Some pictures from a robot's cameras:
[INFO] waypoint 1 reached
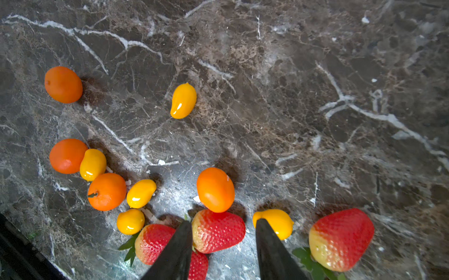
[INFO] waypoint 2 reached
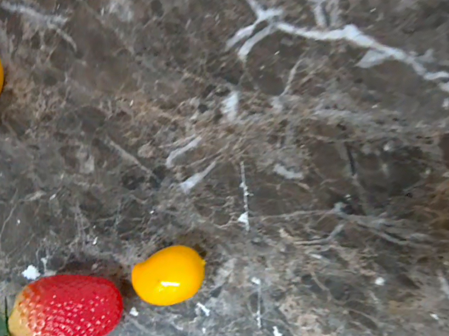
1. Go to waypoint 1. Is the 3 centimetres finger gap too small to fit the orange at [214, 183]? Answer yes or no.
Yes
